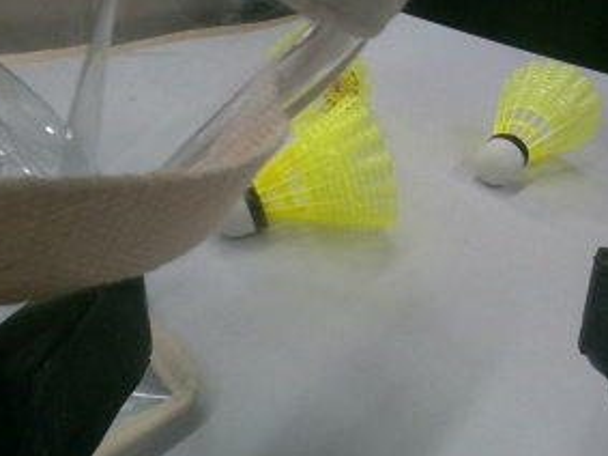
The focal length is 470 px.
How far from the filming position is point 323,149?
202mm

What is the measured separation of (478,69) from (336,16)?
16.64 inches

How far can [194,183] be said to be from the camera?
0.069 meters

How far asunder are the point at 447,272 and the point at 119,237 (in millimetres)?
173

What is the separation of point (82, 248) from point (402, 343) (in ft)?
0.455

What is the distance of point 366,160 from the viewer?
20.0 cm

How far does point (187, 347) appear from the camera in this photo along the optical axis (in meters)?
0.168

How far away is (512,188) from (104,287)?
259 millimetres

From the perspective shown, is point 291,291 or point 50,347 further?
point 291,291

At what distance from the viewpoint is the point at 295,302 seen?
19.0 centimetres

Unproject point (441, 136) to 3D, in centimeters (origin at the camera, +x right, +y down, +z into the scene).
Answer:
(9.6, -6.4, 32.4)

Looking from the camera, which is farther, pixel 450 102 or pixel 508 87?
pixel 450 102

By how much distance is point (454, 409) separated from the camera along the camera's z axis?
15.5 centimetres

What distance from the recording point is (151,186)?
0.064m

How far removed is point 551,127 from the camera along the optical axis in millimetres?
272

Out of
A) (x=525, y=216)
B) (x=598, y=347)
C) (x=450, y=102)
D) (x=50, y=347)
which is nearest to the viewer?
(x=50, y=347)

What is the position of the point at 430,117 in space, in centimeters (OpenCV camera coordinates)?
(9.5, -8.3, 34.9)

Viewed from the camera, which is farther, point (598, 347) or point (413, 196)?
point (413, 196)

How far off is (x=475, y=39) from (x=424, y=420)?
0.496m

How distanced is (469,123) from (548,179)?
80mm

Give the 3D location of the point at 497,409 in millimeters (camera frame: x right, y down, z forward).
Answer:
(67, 63, 157)

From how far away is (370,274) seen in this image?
0.678ft

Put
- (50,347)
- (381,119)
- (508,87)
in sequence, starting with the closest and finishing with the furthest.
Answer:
(50,347), (508,87), (381,119)
